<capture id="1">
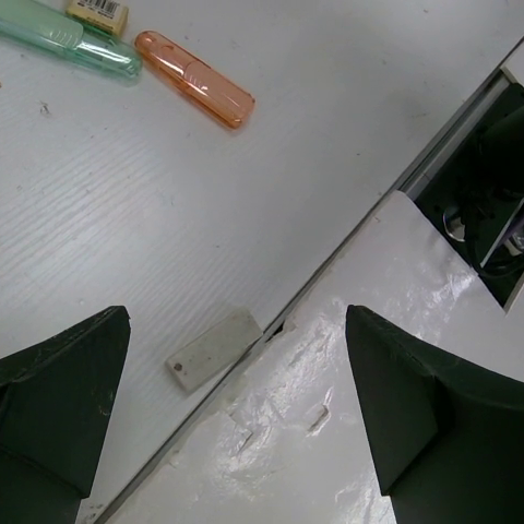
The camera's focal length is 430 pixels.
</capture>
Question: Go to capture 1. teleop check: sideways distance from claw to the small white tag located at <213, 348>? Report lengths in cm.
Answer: 1.5 cm left

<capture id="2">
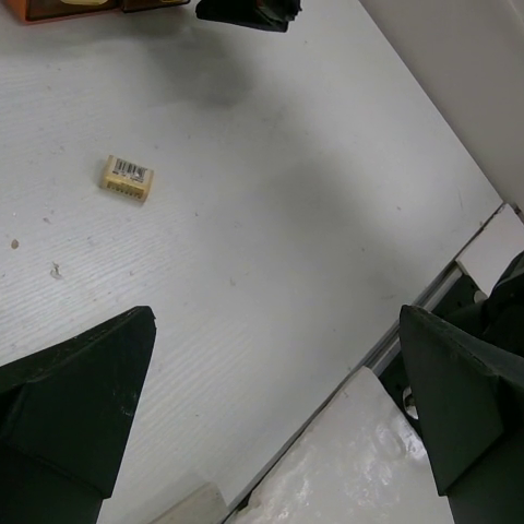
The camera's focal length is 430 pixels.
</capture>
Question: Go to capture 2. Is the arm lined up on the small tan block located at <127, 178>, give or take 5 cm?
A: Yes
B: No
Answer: B

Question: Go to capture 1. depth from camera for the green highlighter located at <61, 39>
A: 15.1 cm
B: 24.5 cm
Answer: B

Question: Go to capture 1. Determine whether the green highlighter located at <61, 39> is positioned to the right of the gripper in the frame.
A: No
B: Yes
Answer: A

